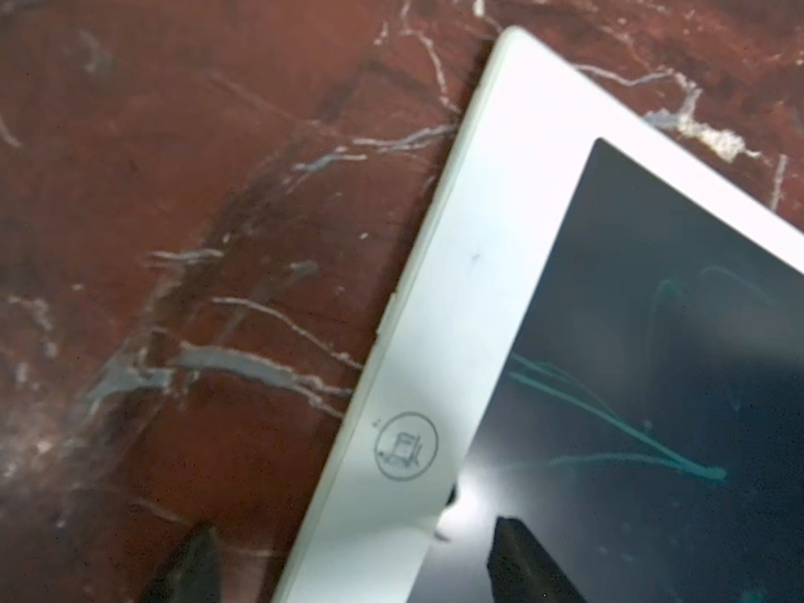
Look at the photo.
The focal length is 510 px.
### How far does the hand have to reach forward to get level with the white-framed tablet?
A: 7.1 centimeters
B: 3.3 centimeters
B

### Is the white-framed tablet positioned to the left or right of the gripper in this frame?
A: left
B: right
B

